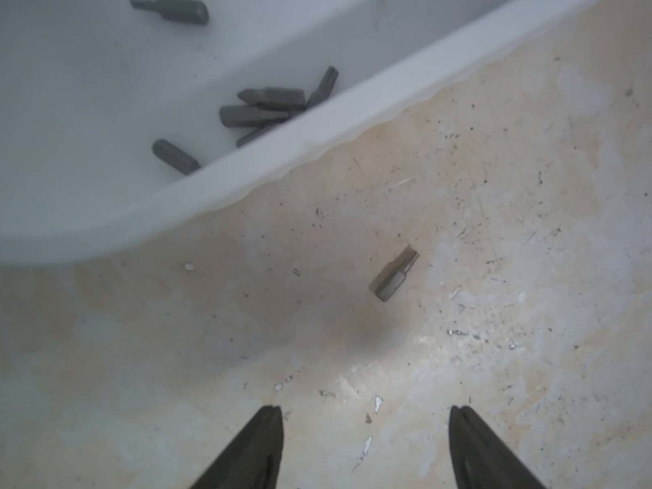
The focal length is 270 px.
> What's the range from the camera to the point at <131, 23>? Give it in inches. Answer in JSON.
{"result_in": 4.2}
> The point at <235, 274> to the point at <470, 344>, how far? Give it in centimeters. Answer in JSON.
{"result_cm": 11.0}
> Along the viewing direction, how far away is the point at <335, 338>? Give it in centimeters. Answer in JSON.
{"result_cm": 12.2}
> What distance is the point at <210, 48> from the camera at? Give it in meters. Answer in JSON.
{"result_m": 0.107}
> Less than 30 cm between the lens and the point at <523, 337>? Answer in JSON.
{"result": true}
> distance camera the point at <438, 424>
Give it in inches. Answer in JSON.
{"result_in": 4.9}
